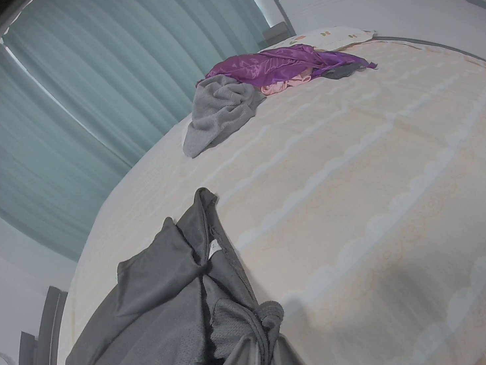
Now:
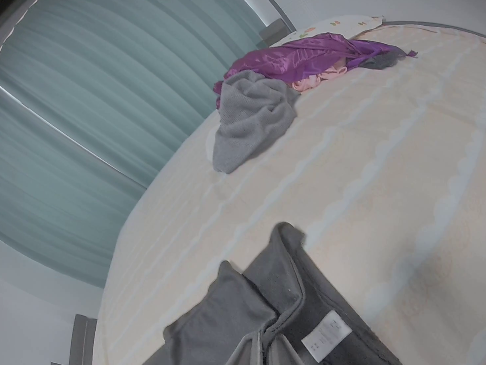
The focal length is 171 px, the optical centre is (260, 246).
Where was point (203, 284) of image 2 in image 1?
[154, 236]
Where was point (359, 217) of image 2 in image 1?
[254, 187]
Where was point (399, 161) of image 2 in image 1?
[298, 150]
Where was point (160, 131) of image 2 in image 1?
[153, 113]
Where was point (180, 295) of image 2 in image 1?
[138, 247]
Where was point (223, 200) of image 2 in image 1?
[182, 178]
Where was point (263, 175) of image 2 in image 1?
[212, 160]
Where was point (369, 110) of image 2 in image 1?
[301, 113]
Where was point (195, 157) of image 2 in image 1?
[176, 143]
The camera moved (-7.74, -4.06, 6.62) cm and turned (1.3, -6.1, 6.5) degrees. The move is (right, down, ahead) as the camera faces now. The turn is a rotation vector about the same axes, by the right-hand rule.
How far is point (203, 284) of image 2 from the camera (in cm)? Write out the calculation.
Match in image 1: (154, 236)
Lens distortion: too large to triangulate
Depth: about 21.5 cm
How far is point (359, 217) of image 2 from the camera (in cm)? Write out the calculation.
Match in image 1: (254, 187)
Lens distortion: too large to triangulate
Depth: about 13.3 cm
